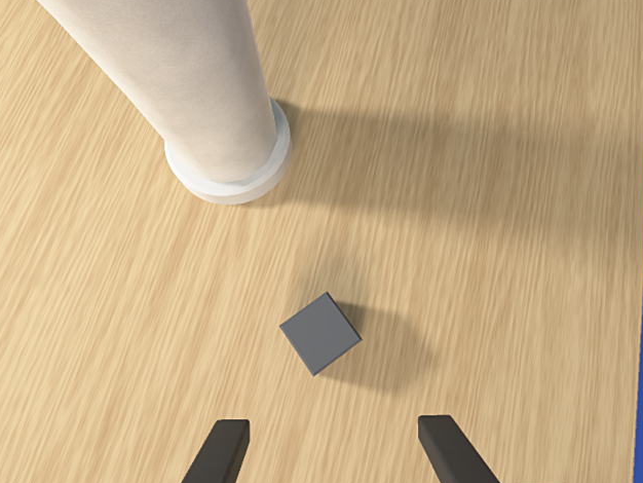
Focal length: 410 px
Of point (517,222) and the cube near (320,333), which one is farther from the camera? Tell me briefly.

I'd go with point (517,222).

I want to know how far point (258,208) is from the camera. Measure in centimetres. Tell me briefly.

Somewhere near 29.5cm.

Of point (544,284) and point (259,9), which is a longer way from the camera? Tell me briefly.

Point (259,9) is the farther one.

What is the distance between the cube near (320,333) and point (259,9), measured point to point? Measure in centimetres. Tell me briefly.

About 27.7cm, straight-line.

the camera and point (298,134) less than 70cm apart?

yes

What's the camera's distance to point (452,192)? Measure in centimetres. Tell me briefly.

29.5cm.

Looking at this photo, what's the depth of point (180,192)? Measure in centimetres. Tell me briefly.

Roughly 30.0cm.

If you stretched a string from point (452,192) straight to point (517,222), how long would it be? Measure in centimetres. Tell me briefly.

My estimate is 4.9cm.

